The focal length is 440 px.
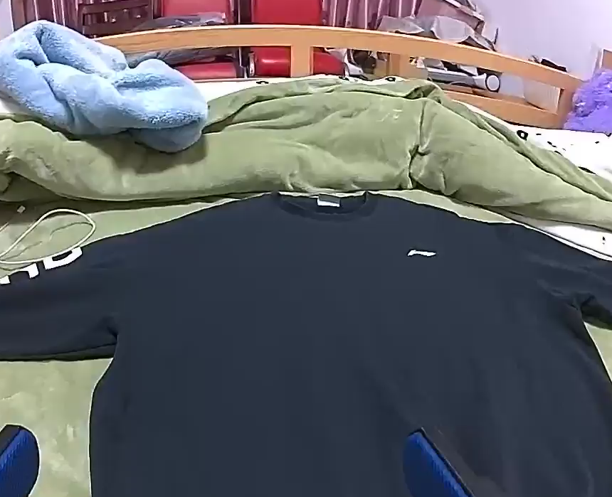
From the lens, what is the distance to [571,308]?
1.678 feet

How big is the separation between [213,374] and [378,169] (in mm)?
515

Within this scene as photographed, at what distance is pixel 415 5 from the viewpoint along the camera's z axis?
233.4cm

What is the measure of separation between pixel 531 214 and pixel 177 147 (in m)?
0.65

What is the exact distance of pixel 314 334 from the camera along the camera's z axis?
45.5cm

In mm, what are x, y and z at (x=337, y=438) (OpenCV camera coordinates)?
(31, 158, 346)

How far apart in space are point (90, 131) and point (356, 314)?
1.741 ft

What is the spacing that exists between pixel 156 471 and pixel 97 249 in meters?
0.37

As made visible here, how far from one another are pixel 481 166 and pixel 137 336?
25.78 inches

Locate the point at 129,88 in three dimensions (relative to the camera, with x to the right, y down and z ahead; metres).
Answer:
(-0.300, -0.296, 0.703)

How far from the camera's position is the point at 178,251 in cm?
56.4

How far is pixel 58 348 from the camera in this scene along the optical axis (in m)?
0.40

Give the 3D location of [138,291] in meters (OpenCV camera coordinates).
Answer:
(-0.194, 0.049, 0.482)

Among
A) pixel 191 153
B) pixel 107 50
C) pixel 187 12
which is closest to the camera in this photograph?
pixel 191 153

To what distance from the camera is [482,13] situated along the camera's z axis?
79.74 inches

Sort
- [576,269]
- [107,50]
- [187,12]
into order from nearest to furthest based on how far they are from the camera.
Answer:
1. [576,269]
2. [107,50]
3. [187,12]

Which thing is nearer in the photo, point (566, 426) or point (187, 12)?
point (566, 426)

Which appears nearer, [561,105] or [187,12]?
[561,105]

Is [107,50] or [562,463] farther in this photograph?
[107,50]

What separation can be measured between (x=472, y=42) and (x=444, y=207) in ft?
5.34

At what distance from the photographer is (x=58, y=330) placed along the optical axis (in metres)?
0.42

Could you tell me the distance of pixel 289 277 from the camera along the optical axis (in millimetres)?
536

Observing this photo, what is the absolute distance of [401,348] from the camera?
44.9 cm
